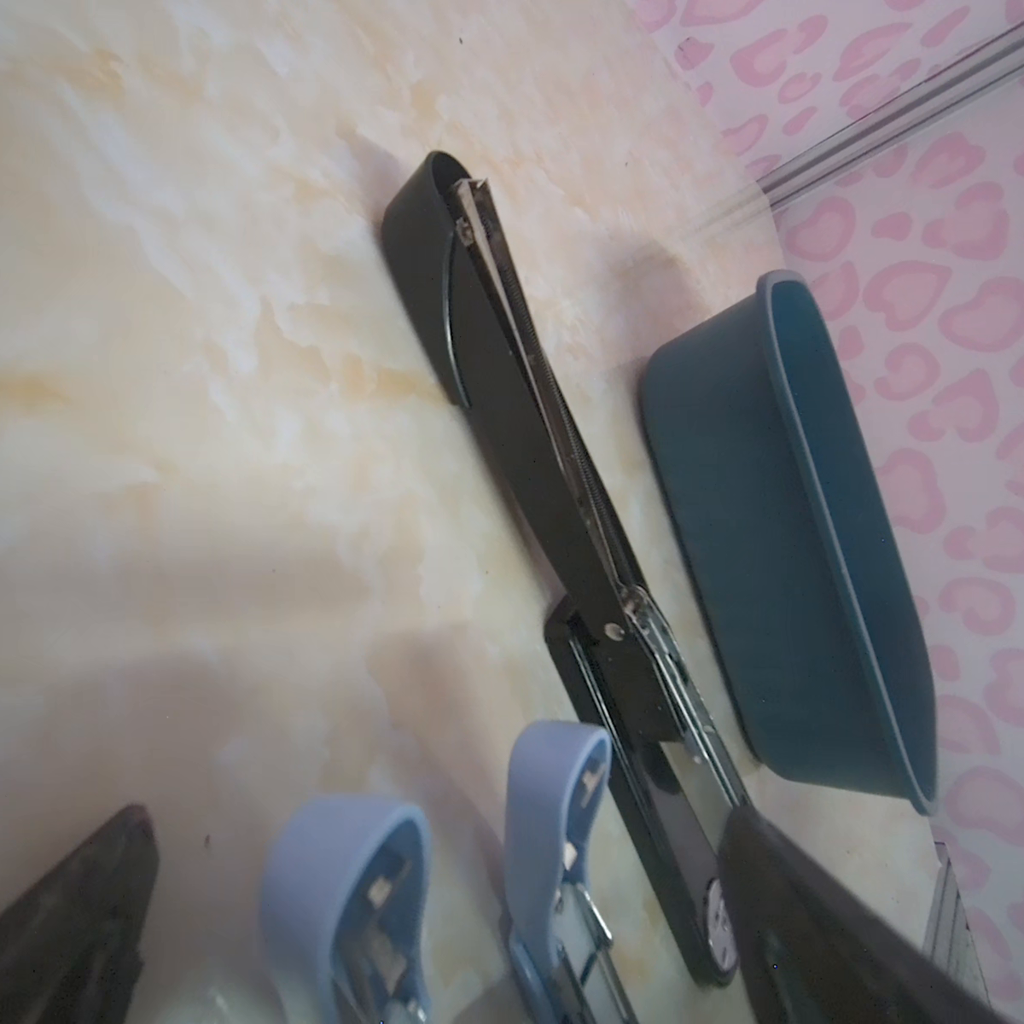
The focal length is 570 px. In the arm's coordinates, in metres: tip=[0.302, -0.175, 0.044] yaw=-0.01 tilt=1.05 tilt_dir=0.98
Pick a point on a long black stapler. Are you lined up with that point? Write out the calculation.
Long black stapler: pixel (520, 400)
Where the gripper would land if lowered straight down: (421, 840)
Error right in the image ≈ 0.052 m
Error up in the image ≈ 0.103 m
Image right, in the arm's axes = (cos(yaw), sin(yaw)) = (cos(-0.01), sin(-0.01)) = (1.000, -0.010)
Image up, in the arm's axes = (-sin(yaw), cos(yaw)) = (0.010, 1.000)
Move = error right × image right + error up × image up = 0.052 × (1.000, -0.010) + 0.103 × (0.010, 1.000) = (0.053, 0.102) m
Goal = tip + move = (0.302, -0.175) + (0.053, 0.102) = (0.355, -0.073) m
Length of the move = √(0.053² + 0.102²) = 0.115 m
Lined up (within 0.02 m)? 0.115 ≥ 0.02, so no
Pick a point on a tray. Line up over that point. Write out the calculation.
Tray: pixel (788, 532)
Where the gripper would land if lowered straight down: (421, 840)
Error right in the image ≈ 0.195 m
Error up in the image ≈ 0.088 m
Image right, in the arm's axes = (cos(yaw), sin(yaw)) = (cos(-0.01), sin(-0.01)) = (1.000, -0.010)
Image up, in the arm's axes = (-sin(yaw), cos(yaw)) = (0.010, 1.000)
Move = error right × image right + error up × image up = 0.195 × (1.000, -0.010) + 0.088 × (0.010, 1.000) = (0.196, 0.086) m
Goal = tip + move = (0.302, -0.175) + (0.196, 0.086) = (0.498, -0.089) m
Length of the move = √(0.196² + 0.086²) = 0.214 m
Lined up before moving (within 0.02 m)? 0.214 ≥ 0.02, so no
